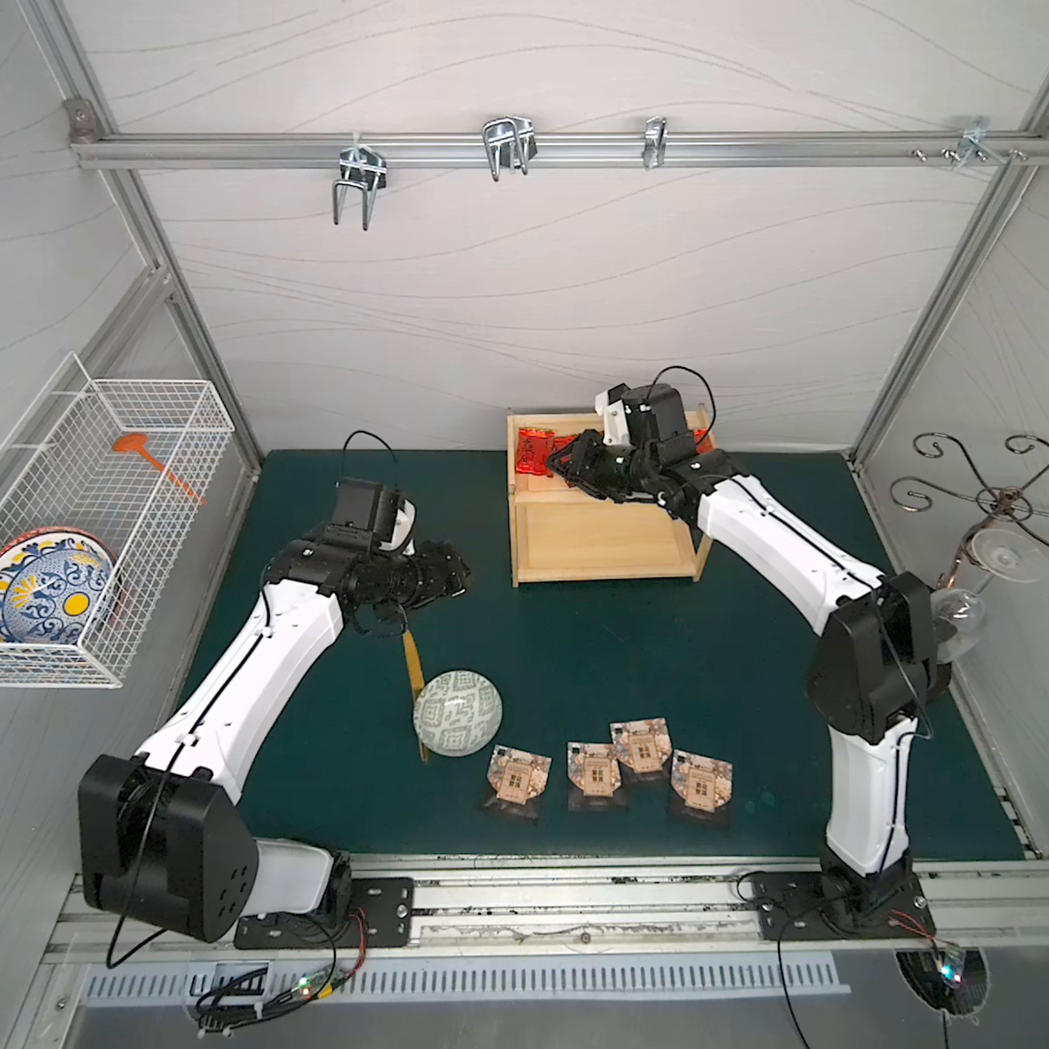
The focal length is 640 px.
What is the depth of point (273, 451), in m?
1.266
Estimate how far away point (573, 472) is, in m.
0.784
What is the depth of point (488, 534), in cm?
93.8
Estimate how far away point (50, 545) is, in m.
0.614
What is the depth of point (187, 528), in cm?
72.1
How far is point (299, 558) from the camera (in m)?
0.573
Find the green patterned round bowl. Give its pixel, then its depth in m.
(458, 712), 0.902 m
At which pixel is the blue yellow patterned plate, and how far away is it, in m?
(58, 584), 0.636 m
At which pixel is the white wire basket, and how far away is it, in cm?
(70, 549), 62.4 cm
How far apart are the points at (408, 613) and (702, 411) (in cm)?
55.0
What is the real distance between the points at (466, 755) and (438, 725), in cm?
7.5
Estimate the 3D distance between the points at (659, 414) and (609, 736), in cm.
45.7
